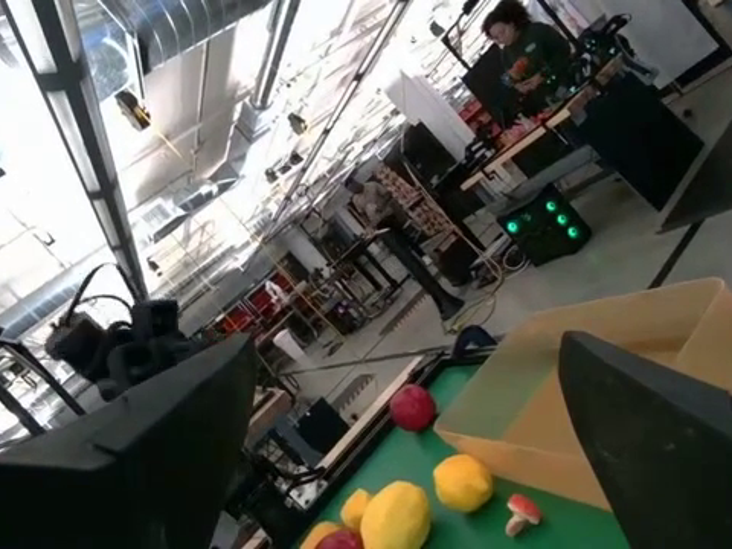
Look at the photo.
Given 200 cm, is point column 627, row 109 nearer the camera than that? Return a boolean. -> false
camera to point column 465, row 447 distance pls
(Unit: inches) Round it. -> roughly 19 in
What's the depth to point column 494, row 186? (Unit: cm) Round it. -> roughly 370 cm
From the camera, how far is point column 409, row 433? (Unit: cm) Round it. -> roughly 75 cm
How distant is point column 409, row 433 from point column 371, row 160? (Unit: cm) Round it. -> roughly 473 cm
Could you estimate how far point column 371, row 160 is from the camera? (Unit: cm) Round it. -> roughly 526 cm
